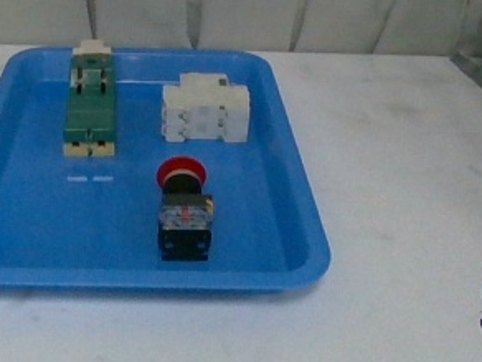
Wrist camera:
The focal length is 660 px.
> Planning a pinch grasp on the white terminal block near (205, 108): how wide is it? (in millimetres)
75 millimetres
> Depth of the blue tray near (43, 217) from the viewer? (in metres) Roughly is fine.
0.50 metres
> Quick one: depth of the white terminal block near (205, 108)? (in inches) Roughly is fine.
23 inches
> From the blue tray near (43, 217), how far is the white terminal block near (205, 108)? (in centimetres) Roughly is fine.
17 centimetres
